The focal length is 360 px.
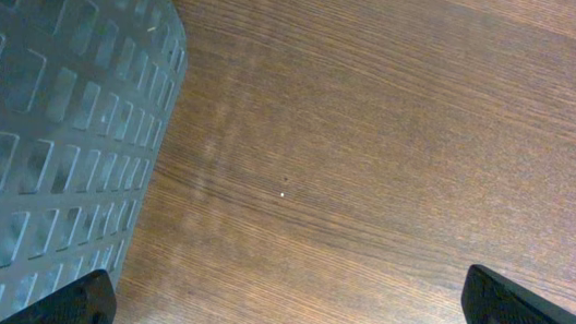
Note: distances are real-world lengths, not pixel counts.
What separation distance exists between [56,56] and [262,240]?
23.5 centimetres

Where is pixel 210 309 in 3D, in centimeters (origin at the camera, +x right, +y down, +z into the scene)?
(-7.6, 14.4, 34.5)

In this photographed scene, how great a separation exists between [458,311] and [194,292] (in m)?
0.254

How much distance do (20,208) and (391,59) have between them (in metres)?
0.328

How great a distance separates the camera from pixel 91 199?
0.820 feet

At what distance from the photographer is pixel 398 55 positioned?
361 mm

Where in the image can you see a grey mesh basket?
[39, 129]

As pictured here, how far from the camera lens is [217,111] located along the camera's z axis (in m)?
0.366

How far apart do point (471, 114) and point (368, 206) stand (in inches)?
5.48

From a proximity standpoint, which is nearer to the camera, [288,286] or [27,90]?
[27,90]

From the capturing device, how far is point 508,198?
338 mm

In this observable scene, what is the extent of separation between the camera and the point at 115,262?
0.328 meters

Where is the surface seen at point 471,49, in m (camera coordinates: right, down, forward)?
(0.187, -0.115, 0.356)

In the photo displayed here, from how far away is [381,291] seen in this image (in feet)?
1.103

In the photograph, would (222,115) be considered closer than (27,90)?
No

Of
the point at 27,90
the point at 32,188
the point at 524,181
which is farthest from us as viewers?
the point at 524,181

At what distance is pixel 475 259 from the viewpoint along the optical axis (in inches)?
13.14

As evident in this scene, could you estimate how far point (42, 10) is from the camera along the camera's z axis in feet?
0.514
